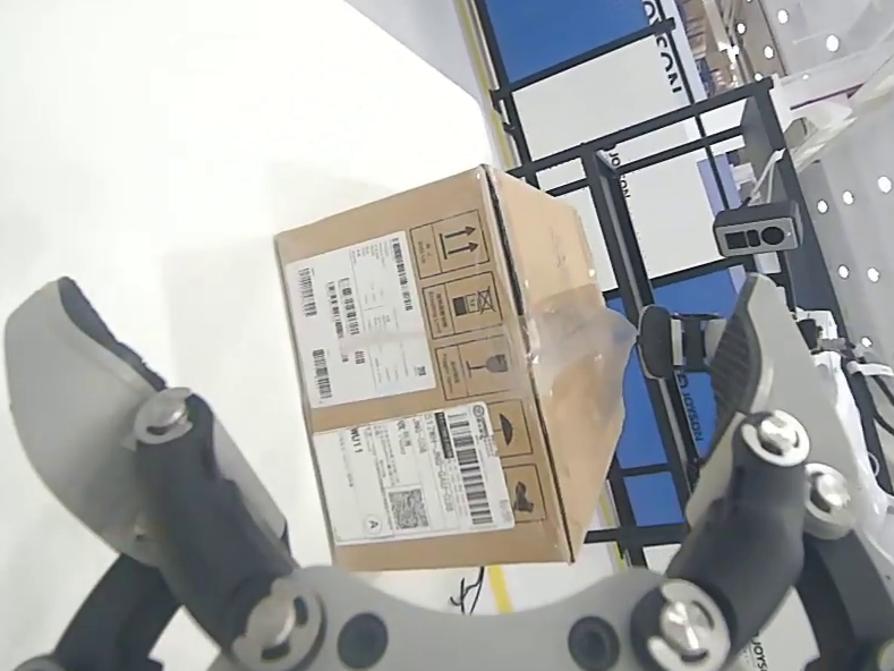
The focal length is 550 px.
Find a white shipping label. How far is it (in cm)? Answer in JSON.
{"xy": [415, 475], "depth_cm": 33.7}
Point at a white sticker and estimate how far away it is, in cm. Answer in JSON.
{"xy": [359, 325], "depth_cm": 35.5}
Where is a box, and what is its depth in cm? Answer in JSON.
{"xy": [460, 347], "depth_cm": 33.0}
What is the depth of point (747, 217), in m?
0.464
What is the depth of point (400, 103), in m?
0.643
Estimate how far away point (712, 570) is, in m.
0.065
